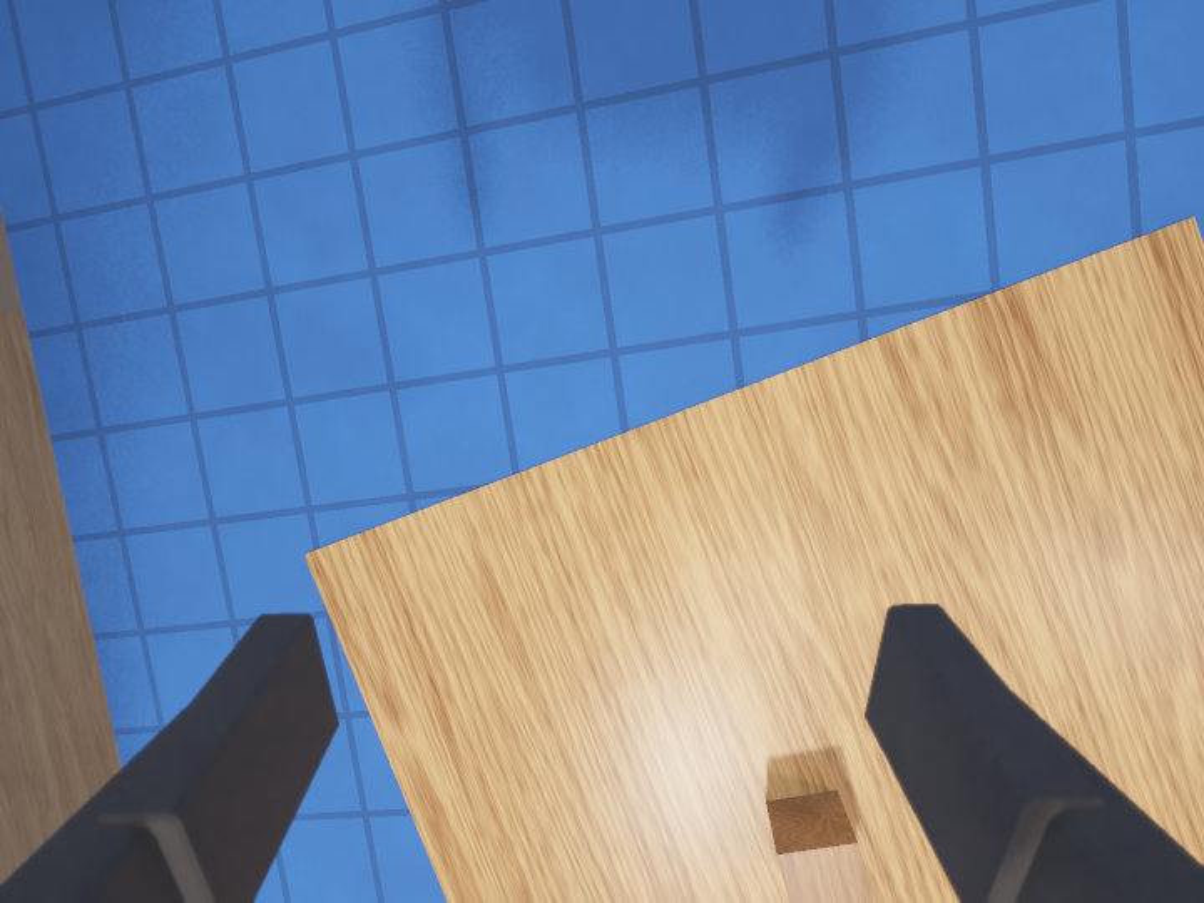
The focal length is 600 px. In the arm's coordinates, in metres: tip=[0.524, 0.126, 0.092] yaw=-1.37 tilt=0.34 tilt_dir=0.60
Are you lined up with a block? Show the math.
Block: pixel (818, 850)
Spot straight below the gripper: (646, 509)
Gap right in the image ≈ 0.059 m
Gap up in the image ≈ -0.111 m
Image right, in the arm's axes = (cos(yaw), sin(yaw)) = (cos(-1.37), sin(-1.37)) = (0.199, -0.980)
Image up, in the arm's axes = (-sin(yaw), cos(yaw)) = (0.980, 0.199)
Move = gap right × image right + gap up × image up = 0.059 × (0.199, -0.980) + (-0.111) × (0.980, 0.199) = (-0.097, -0.080) m
Target = tip + move = (0.524, 0.126) + (-0.097, -0.080) = (0.427, 0.046) m
Length of the move = √((-0.097)² + (-0.080)²) = 0.126 m
Lined up (within 0.02 m)? 0.126 ≥ 0.02, so no
